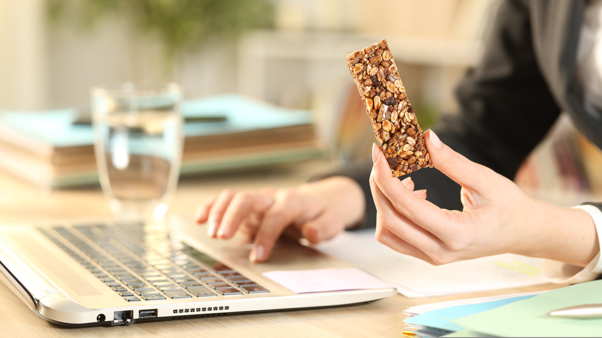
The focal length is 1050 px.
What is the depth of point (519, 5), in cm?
109.0
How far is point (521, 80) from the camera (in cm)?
109.9
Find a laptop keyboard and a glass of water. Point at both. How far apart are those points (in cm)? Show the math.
Laptop keyboard: at (148, 264), depth ≈ 76.1 cm
Glass of water: at (138, 147), depth ≈ 95.6 cm
Gap in the image plane ≈ 9.7 cm
Depth gap = 95.6 - 76.1 = 19.5 cm
Total distance = sqrt(gap in the image plane^2 + depth gap^2) = sqrt(9.7^2 + 19.5^2) = 21.8 cm
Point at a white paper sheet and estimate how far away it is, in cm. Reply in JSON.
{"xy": [432, 275], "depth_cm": 79.4}
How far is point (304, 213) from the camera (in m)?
0.86
